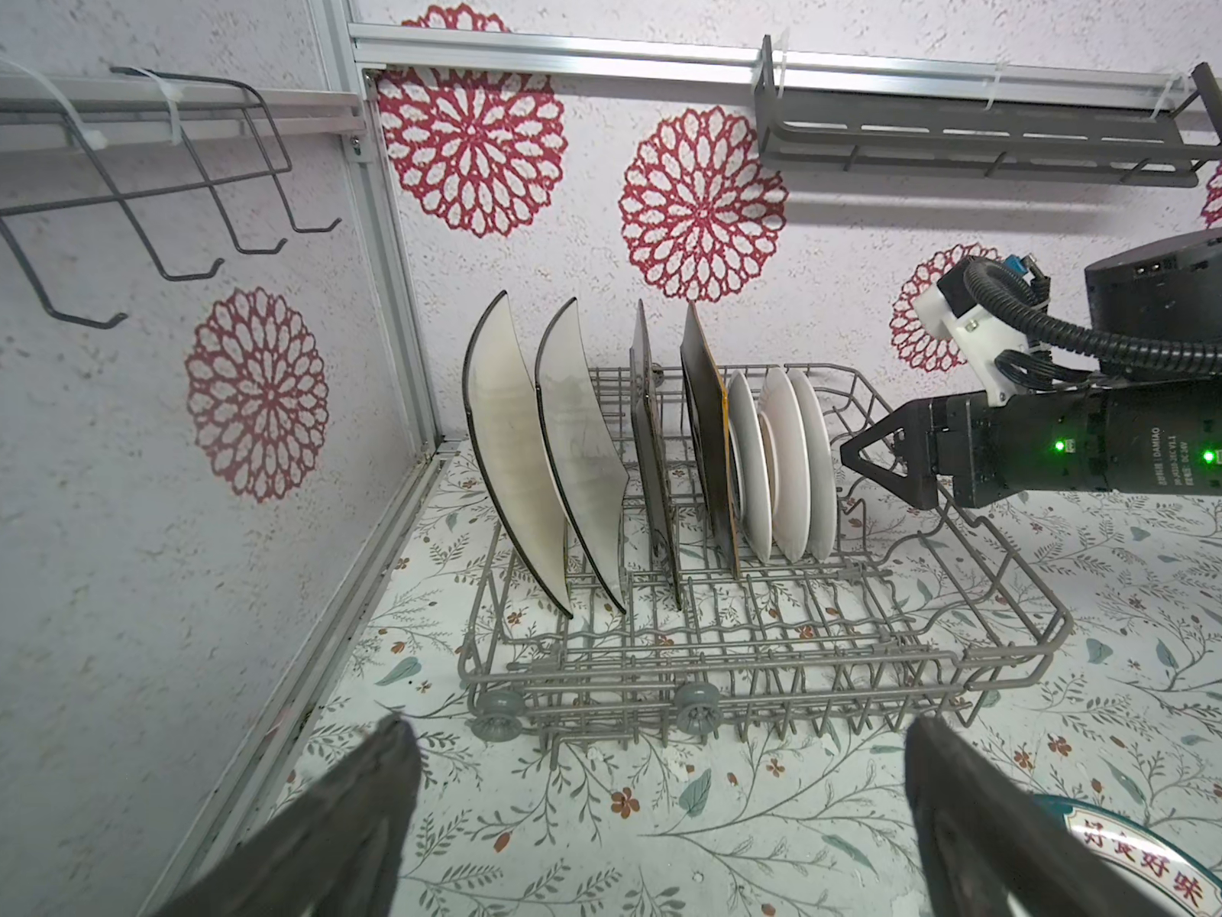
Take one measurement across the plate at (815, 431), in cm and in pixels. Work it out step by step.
Physical span ≈ 16.5 cm
Edge pixels: (804, 374), (826, 559)
Span in pixels = √((826 - 804)² + (559 - 374)²) = 186 px
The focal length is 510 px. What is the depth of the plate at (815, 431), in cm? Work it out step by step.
Depth = focal length × physical span / span in pixels = 510 × 16.5 / 186 = 45.2 cm
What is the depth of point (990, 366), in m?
0.33
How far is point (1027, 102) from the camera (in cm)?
56.6
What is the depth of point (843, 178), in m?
0.63
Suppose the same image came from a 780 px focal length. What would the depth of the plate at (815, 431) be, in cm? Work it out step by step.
Depth = focal length × physical span / span in pixels = 780 × 16.5 / 186 = 69.2 cm
